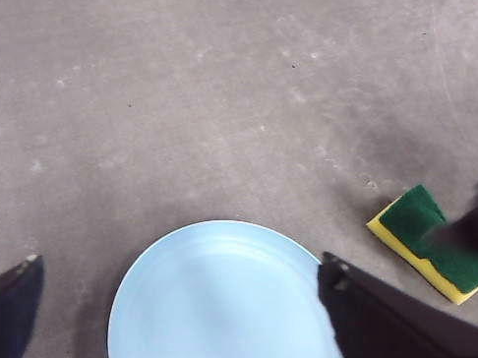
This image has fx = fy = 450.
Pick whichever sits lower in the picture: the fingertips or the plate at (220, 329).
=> In the picture, the plate at (220, 329) appears lower than the fingertips.
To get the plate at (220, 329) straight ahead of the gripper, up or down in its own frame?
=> In the end effector's frame, pointing straight at the plate at (220, 329) requires the gripper to move down.
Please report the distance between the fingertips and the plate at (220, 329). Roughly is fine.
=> 26 centimetres.
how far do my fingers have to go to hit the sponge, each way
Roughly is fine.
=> Head 24 centimetres to the right, 15 centimetres down and 23 centimetres forward.
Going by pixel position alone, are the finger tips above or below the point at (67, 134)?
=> In the picture, the finger tips are below the point at (67, 134).
